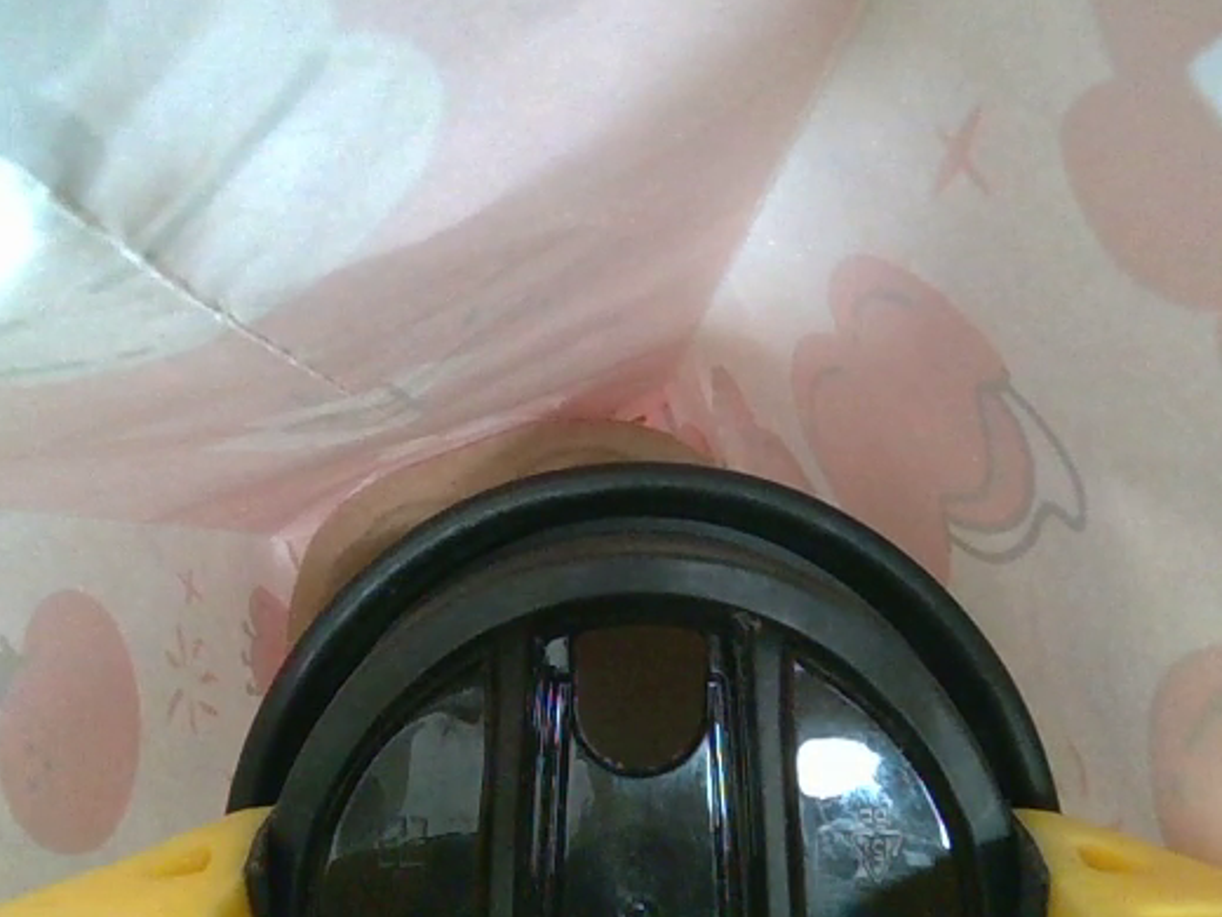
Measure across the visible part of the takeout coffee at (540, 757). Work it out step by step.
Actual span ≈ 7.9 cm
Opposite edges: (240, 757), (1042, 757)
Span in the image = 1042 − 240 = 802 px
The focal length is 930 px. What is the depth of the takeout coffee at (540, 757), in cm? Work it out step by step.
Distance = focal length × actual span ÷ span in the image = 930 × 7.9 ÷ 802 = 9.2 cm
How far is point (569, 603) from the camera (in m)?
0.083
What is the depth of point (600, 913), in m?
0.081
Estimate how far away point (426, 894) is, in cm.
8.1
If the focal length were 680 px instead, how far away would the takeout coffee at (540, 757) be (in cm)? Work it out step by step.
Distance = focal length × actual span ÷ span in the image = 680 × 7.9 ÷ 802 = 6.7 cm
